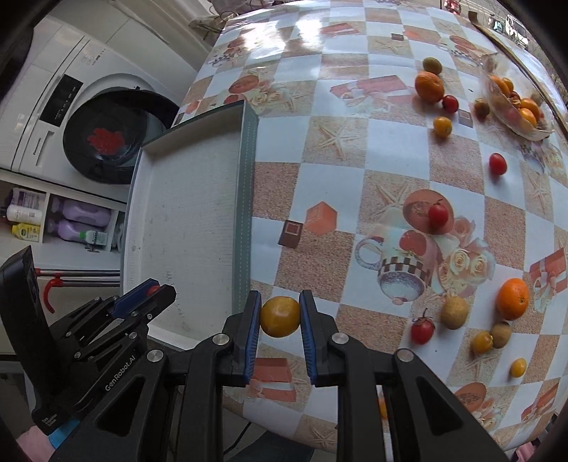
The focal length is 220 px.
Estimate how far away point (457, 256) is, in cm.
14.7
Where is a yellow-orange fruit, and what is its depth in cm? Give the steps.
Position in the image: (280, 317)
Edge pixels: (280, 295), (280, 338)
Apparent size = 338 - 295 = 43 px
True size ≈ 2.3 cm
Depth = focal length * true size / apparent size = 220 * 2.3 / 43 = 11.8 cm
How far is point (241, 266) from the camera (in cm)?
20.3
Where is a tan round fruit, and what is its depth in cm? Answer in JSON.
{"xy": [454, 312], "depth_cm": 12.6}
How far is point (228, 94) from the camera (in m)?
0.274
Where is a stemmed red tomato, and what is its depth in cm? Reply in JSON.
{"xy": [422, 328], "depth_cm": 14.0}
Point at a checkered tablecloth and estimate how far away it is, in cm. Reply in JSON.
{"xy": [340, 185], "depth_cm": 19.8}
